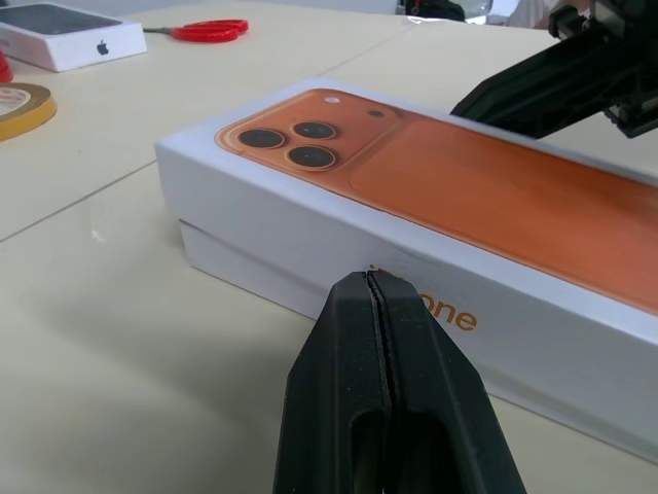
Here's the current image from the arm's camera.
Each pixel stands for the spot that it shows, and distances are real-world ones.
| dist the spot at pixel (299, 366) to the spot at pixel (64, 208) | 6.9 inches. |
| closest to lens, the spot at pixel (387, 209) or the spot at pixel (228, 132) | The spot at pixel (387, 209). |
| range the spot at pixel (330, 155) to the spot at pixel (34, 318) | 4.4 inches. |
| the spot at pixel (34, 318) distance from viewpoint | 5.3 inches. |
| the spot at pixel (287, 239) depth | 4.6 inches. |
